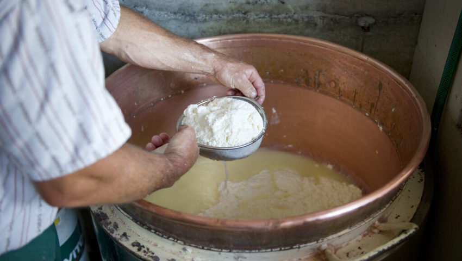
* **the metal strainer - width:** 18 cm
* **the metal strainer camera distance:** 141 cm
